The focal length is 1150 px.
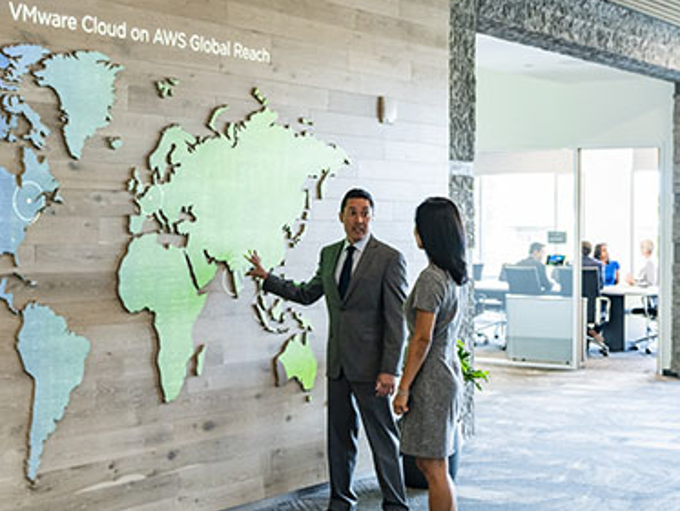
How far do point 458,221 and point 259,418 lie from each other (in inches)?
74.5

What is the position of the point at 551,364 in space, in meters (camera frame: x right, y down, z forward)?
(2.38, 1.22, 13.02)

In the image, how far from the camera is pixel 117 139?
17.6 ft

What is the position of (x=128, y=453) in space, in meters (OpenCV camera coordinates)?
(-1.01, 0.94, 5.47)

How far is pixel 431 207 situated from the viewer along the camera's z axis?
4.92 meters

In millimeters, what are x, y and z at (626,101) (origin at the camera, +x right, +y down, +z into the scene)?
(3158, -1702, 12730)

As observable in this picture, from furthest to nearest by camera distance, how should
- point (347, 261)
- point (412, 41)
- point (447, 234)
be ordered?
point (412, 41) > point (347, 261) > point (447, 234)

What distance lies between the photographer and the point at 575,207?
12.8 metres

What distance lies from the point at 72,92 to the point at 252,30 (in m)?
1.27

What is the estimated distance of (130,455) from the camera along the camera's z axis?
18.0 ft

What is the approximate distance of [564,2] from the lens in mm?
9103

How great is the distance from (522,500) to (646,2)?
502 cm

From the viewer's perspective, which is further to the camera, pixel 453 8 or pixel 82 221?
pixel 453 8

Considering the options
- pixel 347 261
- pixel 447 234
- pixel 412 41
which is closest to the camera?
pixel 447 234

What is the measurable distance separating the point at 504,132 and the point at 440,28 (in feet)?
20.6

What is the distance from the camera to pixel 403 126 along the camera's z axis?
7163mm

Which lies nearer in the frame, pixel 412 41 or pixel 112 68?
pixel 112 68

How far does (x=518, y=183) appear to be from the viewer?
1354cm

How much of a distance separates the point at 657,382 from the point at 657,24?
3.61 m

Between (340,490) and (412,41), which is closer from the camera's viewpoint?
(340,490)

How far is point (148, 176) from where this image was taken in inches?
218

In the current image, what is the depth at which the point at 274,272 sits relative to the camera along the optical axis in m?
6.25

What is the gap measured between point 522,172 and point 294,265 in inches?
297
